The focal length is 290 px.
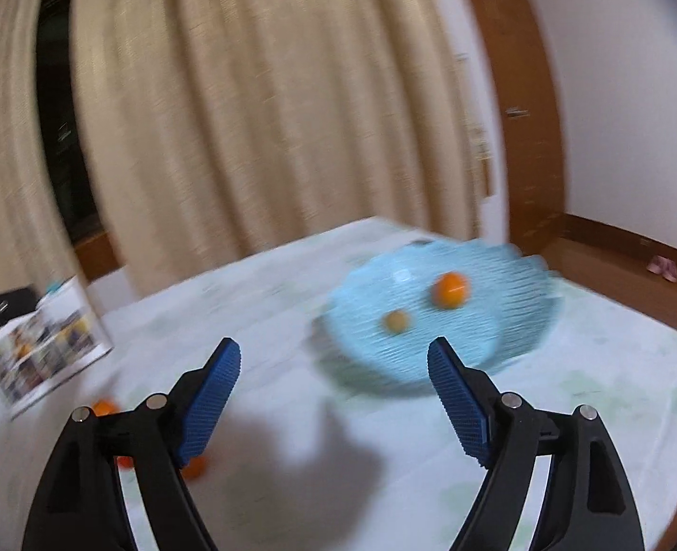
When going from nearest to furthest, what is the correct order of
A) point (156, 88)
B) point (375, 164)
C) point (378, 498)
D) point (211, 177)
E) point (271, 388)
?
point (378, 498), point (271, 388), point (156, 88), point (211, 177), point (375, 164)

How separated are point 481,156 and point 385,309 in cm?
116.8

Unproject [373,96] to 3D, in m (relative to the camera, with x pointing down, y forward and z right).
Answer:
(-0.549, 0.778, 0.112)

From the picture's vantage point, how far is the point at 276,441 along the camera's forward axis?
0.210 m

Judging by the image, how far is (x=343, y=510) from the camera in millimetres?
148

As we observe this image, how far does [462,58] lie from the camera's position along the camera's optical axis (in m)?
0.963

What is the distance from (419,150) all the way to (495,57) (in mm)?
923

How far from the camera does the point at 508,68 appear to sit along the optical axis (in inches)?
43.70

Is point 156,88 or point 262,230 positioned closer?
point 156,88

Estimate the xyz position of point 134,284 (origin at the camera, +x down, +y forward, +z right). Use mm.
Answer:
(27, 624, -526)

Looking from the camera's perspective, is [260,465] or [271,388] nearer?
[260,465]

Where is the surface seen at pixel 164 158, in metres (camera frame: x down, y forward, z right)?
(-0.264, 0.543, -0.397)

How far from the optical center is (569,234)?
187.0cm

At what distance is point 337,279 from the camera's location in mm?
440

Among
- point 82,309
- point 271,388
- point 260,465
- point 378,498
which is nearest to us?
point 378,498

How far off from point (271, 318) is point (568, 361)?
0.353m

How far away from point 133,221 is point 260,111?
1.456ft

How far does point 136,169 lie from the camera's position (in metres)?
0.582

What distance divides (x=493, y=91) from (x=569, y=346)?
1.443m

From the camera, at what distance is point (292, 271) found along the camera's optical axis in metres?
0.497

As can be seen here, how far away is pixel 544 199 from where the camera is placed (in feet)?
5.192

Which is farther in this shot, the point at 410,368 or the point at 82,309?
the point at 82,309

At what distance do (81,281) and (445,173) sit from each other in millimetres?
1194
